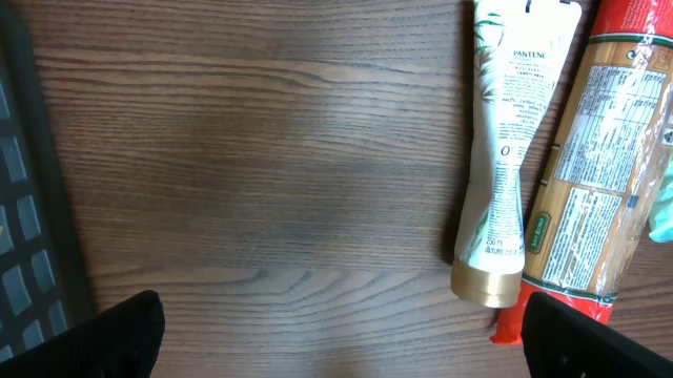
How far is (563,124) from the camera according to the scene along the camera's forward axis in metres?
0.249

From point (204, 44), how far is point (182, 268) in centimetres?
17.3

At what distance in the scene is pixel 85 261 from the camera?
271 mm

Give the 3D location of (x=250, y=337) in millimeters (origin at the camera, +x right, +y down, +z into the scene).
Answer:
(-75, 127, 294)

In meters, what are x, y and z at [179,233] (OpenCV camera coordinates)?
(-0.126, 0.034, 0.269)

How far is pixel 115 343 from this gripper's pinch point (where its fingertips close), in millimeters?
53

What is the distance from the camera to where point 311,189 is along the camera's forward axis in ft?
0.869

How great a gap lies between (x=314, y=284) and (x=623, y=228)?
23.4cm

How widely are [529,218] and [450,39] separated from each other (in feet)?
0.508

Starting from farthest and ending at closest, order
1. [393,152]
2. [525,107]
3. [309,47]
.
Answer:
[393,152] > [309,47] > [525,107]

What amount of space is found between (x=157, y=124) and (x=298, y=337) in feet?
0.679

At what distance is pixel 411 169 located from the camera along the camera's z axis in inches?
10.41

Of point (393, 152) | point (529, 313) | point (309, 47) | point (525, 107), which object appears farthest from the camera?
point (393, 152)

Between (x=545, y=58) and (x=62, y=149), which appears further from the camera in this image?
(x=62, y=149)

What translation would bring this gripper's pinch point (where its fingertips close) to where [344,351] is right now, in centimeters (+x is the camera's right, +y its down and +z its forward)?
(0.6, 10.9, 20.5)

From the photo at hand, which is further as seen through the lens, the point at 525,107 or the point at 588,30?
the point at 588,30

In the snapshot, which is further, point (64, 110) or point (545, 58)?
point (64, 110)

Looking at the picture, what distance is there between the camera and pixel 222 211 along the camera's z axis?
266mm

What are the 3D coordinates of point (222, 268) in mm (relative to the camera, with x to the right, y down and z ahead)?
(-94, 64, 277)

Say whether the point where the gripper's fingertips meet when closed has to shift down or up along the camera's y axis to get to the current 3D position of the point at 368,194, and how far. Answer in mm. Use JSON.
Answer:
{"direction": "up", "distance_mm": 30}

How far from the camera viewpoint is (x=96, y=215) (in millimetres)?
263

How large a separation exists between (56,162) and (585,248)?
0.395 meters

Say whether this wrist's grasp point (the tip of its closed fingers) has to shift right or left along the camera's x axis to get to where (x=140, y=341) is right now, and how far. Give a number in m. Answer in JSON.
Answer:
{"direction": "left", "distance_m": 0.049}

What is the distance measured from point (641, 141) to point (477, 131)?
0.110 meters

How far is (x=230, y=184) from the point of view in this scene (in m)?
0.261

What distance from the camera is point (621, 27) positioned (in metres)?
0.219

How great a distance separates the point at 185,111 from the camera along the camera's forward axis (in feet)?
0.812
